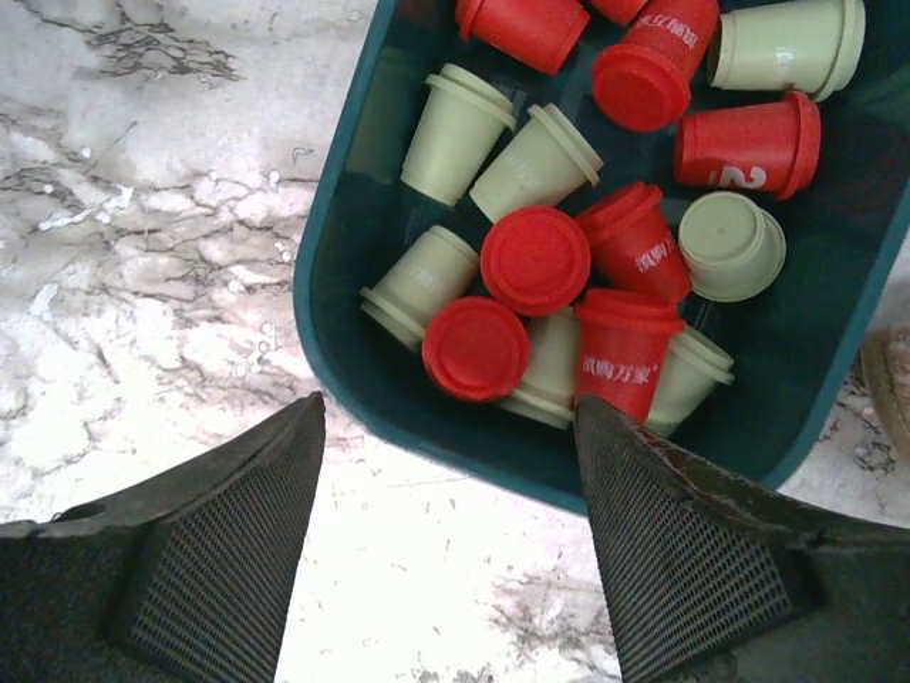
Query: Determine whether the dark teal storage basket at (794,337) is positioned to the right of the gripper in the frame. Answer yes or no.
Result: Yes.
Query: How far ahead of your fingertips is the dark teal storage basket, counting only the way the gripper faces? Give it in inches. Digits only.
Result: 1.4
